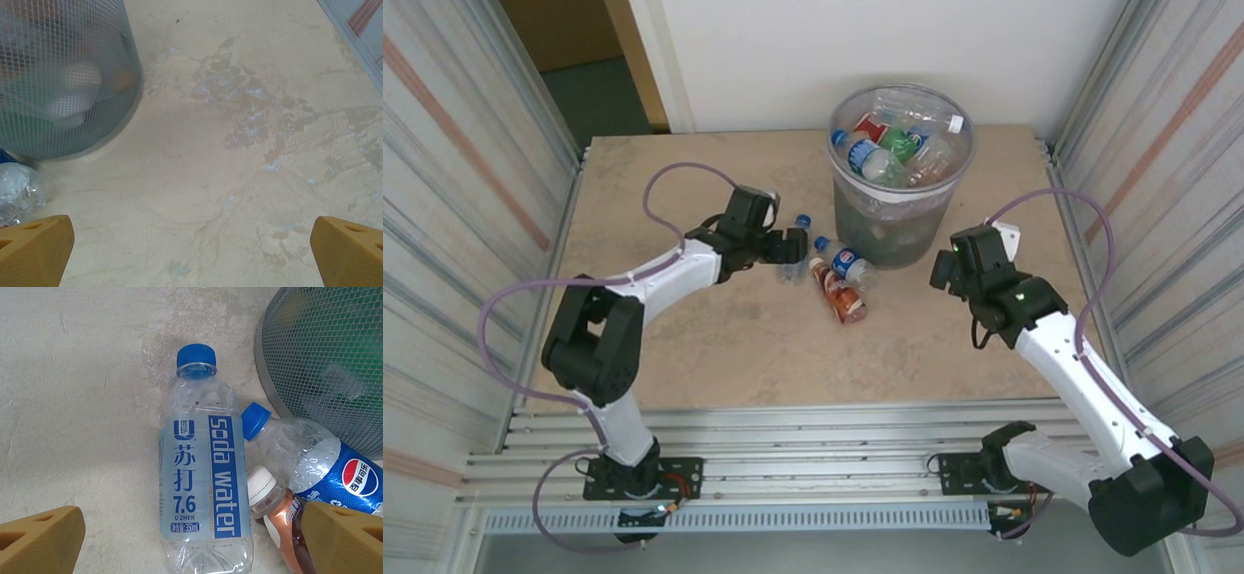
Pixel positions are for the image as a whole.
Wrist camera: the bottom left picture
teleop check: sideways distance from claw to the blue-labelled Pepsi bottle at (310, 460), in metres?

right: 0.091 metres

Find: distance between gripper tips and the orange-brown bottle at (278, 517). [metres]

about 0.101 metres

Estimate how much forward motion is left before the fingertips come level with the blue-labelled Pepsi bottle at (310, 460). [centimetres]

about 7.9 centimetres

